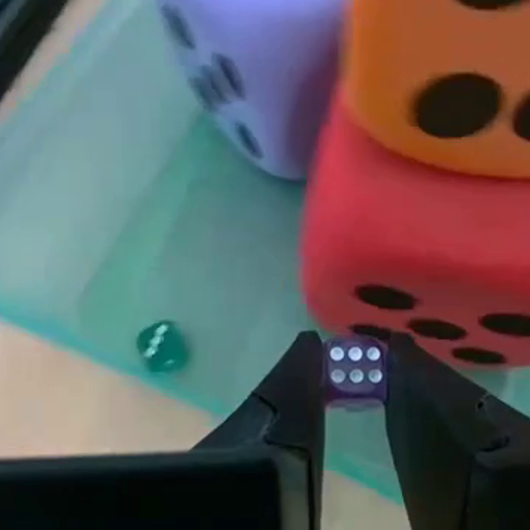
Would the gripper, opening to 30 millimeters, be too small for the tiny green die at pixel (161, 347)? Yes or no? No.
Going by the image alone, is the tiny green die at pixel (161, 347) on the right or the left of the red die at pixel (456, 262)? Left.
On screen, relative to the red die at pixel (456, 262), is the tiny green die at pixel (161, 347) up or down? Down.
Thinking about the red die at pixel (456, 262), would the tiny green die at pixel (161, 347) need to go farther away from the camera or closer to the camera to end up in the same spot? Closer.
